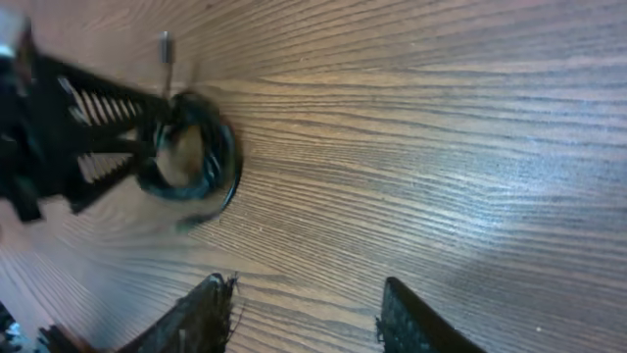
- between the spot at (346, 131) and the coil @ (200, 156) which is further from camera
Answer in a sentence.
- I think the coil @ (200, 156).
- Report the depth value at the spot at (341, 206). Tell me briefly.
- Approximately 0.232 m.
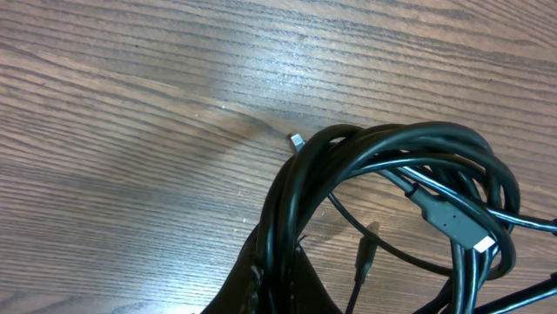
- between the spot at (173, 194) and the USB plug @ (452, 219) which is further from camera
Answer in a sentence.
- I think the spot at (173, 194).
- Report the depth value at the spot at (511, 74). Tell me briefly.
- Approximately 0.248 m.
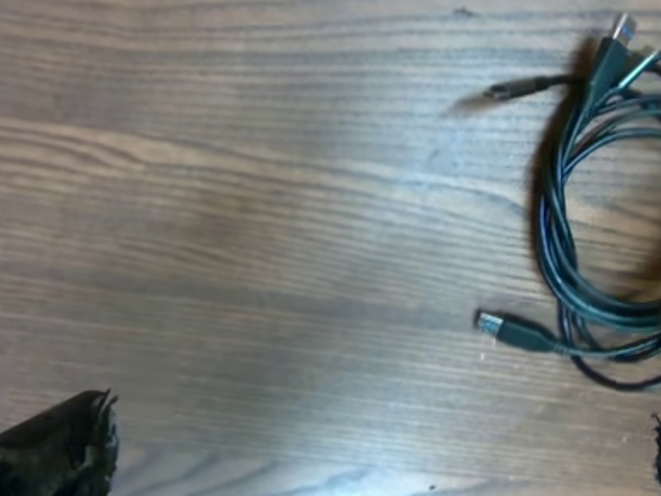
- Report the depth value at the spot at (465, 398). Tell me briefly.
- Approximately 0.305 m.
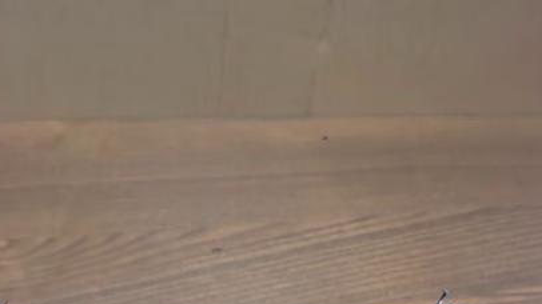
- Report the depth value at the spot at (347, 80). Tell me briefly.
- Approximately 0.701 m.
